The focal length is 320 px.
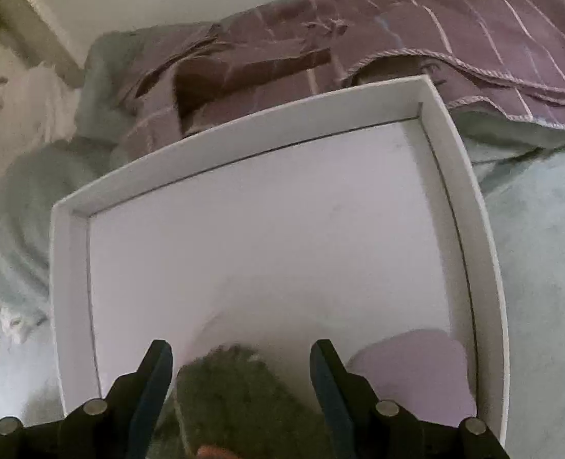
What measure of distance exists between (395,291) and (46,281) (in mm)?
296

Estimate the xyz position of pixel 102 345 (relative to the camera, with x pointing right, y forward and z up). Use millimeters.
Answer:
(-136, 199, -86)

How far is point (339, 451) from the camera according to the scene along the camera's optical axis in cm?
7.2

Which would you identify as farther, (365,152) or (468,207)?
(365,152)

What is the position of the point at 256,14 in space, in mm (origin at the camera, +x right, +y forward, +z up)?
(-41, 627, 521)

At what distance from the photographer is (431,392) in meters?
0.119

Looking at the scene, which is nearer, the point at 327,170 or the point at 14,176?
the point at 327,170

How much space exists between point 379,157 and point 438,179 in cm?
3.6

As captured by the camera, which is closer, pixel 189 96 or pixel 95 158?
pixel 189 96

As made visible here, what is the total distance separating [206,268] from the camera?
0.612 feet

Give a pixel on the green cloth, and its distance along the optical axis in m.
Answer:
[243,412], 0.119 m

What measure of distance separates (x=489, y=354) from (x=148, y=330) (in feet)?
0.664

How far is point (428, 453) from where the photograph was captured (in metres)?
0.061

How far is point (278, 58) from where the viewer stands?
0.237 meters

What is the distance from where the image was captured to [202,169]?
20.1cm

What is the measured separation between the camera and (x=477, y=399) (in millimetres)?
121

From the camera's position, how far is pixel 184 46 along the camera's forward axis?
0.475m

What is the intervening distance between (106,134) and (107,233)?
28.0cm

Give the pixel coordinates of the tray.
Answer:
[243,151]
